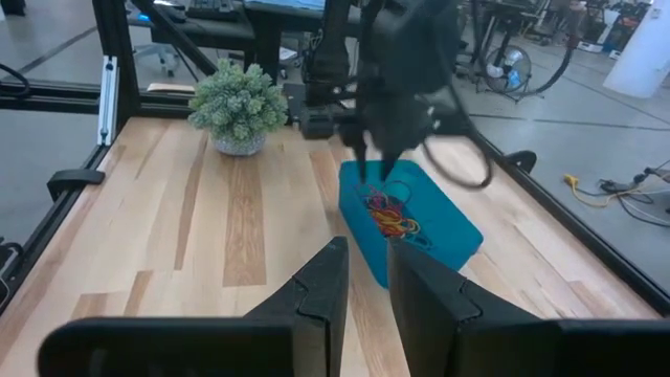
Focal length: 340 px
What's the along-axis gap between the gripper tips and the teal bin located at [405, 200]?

39.8 centimeters

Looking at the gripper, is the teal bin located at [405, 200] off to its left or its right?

right

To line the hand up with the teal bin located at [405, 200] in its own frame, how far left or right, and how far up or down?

right: 9.5 centimeters, down: 14.5 centimeters

